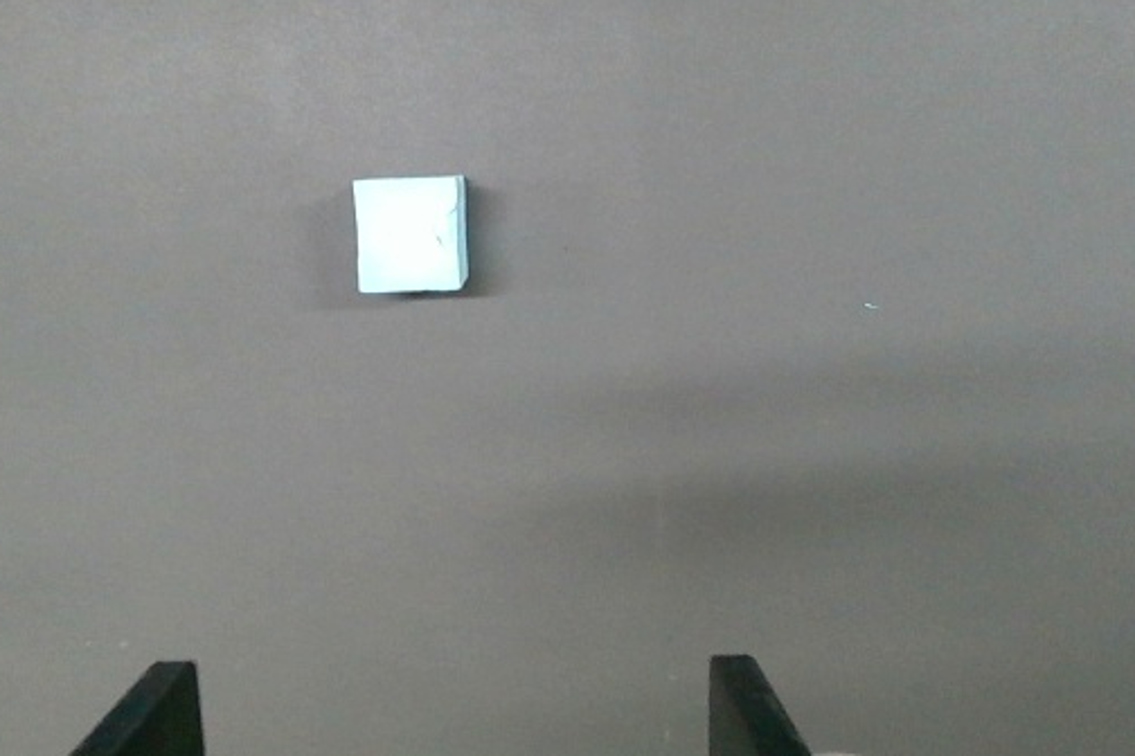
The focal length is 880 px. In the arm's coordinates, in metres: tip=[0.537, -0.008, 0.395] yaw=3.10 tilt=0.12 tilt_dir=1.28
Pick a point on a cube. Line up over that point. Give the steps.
Cube: pixel (408, 217)
Going straight down, the gripper lands at: (516, 355)
Offset right in the picture ≈ -0.060 m
Offset up in the picture ≈ 0.088 m
Picture right, in the arm's axes = (cos(yaw), sin(yaw)) = (cos(3.10), sin(3.10)) = (-0.999, 0.042)
Picture up, in the arm's axes = (-sin(yaw), cos(yaw)) = (-0.042, -0.999)
Move = offset right · picture right + offset up · picture up = -0.060 · (-0.999, 0.042) + 0.088 · (-0.042, -0.999) = (0.056, -0.090) m
Target = tip + move = (0.537, -0.008) + (0.056, -0.090) = (0.593, -0.098) m
Distance to move = √(0.056² + (-0.090)²) = 0.106 m
Lined up before the move (within 0.02 m)? 0.106 ≥ 0.02, so no
